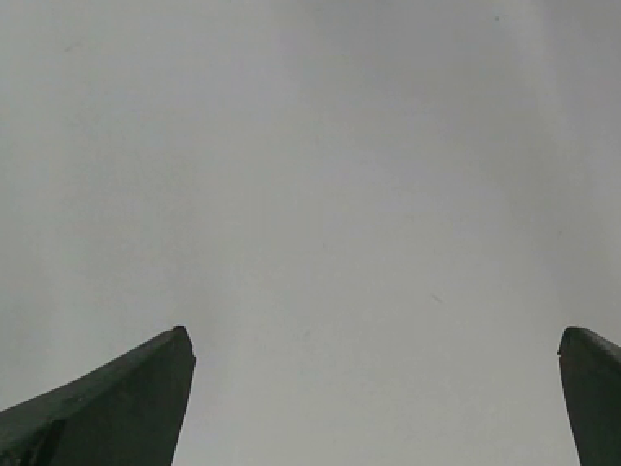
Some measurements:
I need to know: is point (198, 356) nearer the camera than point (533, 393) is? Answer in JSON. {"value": true}
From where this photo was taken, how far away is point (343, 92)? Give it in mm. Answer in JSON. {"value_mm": 383}
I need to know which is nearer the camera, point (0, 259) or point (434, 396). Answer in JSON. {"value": "point (0, 259)"}
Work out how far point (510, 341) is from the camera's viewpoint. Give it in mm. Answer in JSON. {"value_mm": 403}
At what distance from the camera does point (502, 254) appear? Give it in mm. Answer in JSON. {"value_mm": 413}
